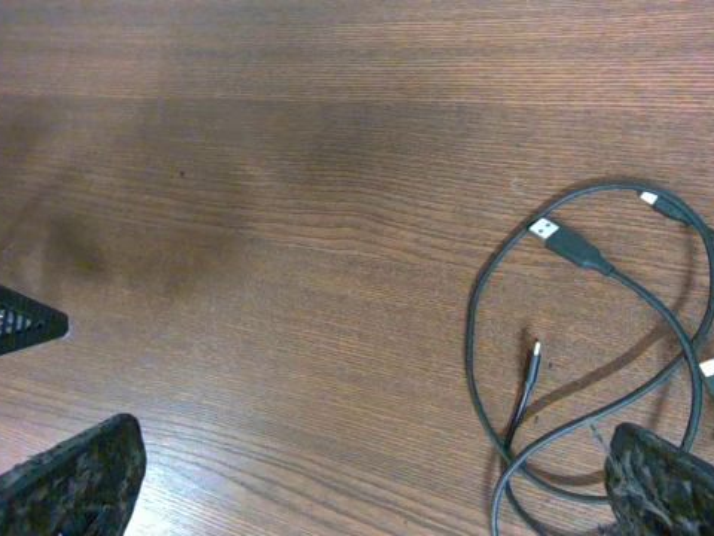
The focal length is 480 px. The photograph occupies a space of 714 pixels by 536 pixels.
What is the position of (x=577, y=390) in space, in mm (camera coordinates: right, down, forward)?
(119, 66, 253)

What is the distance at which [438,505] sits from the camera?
0.268 m

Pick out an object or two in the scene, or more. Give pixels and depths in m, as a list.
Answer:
- flat silvery USB plug [549, 233]: 0.269 m

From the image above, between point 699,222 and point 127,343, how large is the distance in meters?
0.378

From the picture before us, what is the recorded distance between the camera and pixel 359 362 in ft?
0.983

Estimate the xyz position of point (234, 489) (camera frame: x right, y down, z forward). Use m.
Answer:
(-0.078, 0.142, 0.313)

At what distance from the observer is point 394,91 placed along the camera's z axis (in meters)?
0.327

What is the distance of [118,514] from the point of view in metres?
0.088

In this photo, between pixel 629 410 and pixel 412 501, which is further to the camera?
pixel 412 501

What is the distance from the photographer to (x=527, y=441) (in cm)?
25.8

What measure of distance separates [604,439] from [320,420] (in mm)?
162

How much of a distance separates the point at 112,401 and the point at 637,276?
0.360m

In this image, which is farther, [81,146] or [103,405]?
[81,146]

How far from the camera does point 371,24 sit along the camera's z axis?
0.344 m

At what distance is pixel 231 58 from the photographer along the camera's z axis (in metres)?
0.384

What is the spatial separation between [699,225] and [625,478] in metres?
0.208

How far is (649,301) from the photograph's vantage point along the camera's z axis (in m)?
0.246

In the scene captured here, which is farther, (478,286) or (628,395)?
(478,286)
